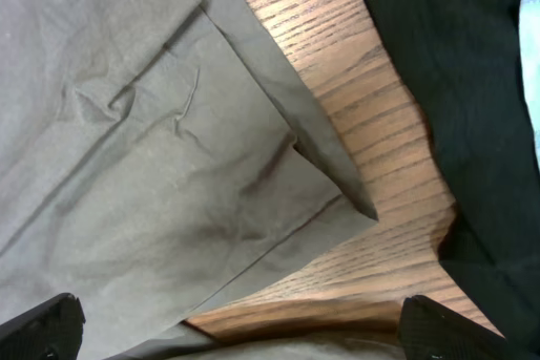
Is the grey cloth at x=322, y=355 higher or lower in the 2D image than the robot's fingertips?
The grey cloth at x=322, y=355 is lower in the 2D image.
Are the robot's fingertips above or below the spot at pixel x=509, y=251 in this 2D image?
In the 2D image, the robot's fingertips are below the spot at pixel x=509, y=251.
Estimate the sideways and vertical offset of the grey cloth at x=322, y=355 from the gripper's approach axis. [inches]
To line the gripper up with the grey cloth at x=322, y=355 in its own frame, it should move 2.0 in to the right and 4.5 in down.
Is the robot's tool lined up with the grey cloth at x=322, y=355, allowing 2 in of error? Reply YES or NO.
NO
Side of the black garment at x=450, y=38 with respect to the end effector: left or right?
Right.
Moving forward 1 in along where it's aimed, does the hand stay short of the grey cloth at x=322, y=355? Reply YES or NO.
YES
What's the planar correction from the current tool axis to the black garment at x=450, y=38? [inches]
It's 3.7 in to the right and 2.7 in up in the gripper's frame.
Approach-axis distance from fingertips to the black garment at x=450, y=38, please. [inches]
Still 3.8 in.
